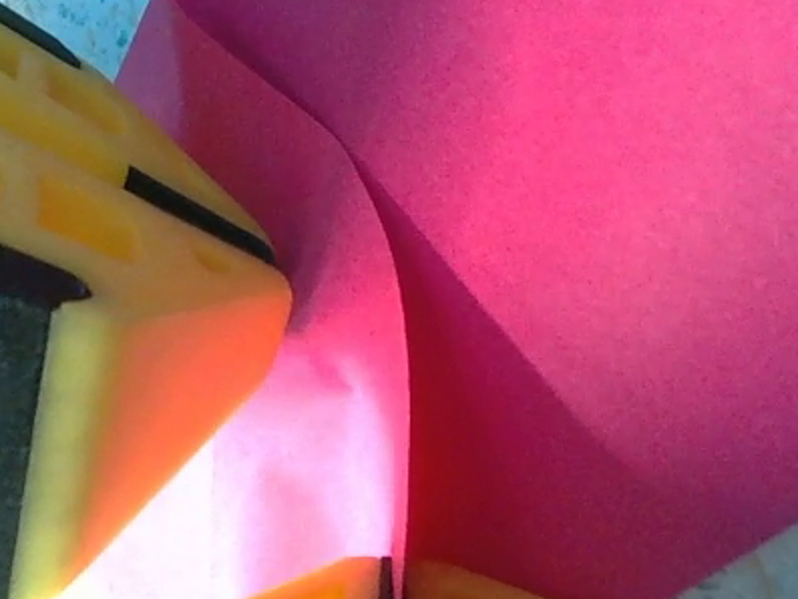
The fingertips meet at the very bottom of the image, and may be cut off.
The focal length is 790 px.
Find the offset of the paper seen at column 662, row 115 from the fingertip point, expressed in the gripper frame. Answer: 2.3cm right; 5.7cm up; 0.1cm forward
